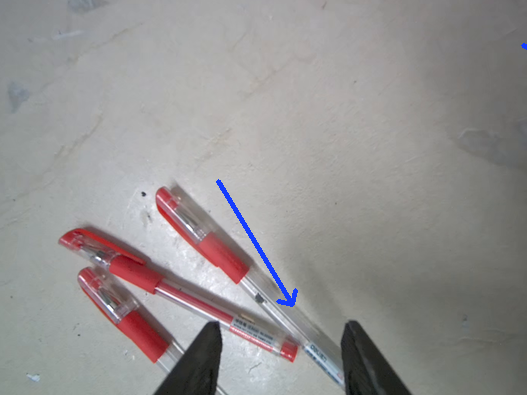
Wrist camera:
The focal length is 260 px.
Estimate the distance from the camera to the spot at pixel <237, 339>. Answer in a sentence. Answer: Judging by eye, the spot at pixel <237, 339> is 15.1 cm from the camera.
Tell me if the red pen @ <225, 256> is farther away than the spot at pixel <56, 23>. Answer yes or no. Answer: No
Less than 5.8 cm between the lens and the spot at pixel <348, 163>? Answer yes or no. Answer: No
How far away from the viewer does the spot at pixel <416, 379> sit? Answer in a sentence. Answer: The distance from the camera to the spot at pixel <416, 379> is 13.2 cm.
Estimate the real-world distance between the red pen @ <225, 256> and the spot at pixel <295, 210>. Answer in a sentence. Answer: distance from the red pen @ <225, 256> to the spot at pixel <295, 210> is roughly 4.4 cm
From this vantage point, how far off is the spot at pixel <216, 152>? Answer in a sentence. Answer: Judging by eye, the spot at pixel <216, 152> is 15.2 cm from the camera.
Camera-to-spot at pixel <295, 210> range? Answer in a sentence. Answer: The spot at pixel <295, 210> has a depth from the camera of 14.4 cm.
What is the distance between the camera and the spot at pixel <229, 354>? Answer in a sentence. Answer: The spot at pixel <229, 354> is at a depth of 15.2 cm.
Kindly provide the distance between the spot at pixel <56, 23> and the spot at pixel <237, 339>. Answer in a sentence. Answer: Going straight from the spot at pixel <56, 23> to the spot at pixel <237, 339> covers 21.4 cm.
